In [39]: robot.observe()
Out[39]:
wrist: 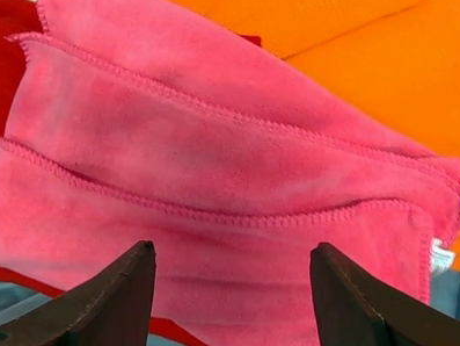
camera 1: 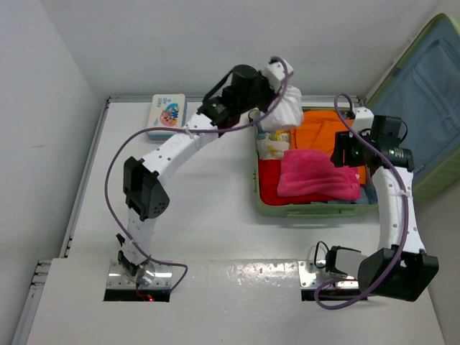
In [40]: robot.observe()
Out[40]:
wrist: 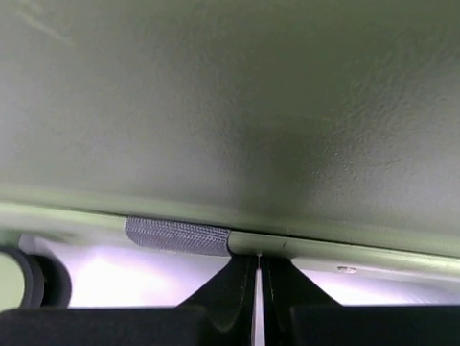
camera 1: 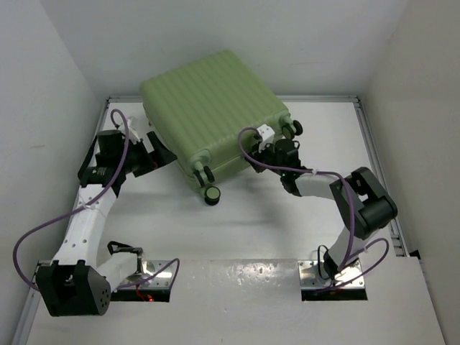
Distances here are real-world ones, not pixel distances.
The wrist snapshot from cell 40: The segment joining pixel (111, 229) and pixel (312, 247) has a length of 64 millimetres.
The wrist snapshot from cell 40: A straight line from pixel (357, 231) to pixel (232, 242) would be 39 millimetres long.
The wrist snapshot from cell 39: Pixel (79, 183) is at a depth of 243 millimetres.
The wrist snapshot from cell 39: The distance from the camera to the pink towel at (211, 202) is 231 millimetres.
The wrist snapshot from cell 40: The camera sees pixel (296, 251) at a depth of 116 millimetres.
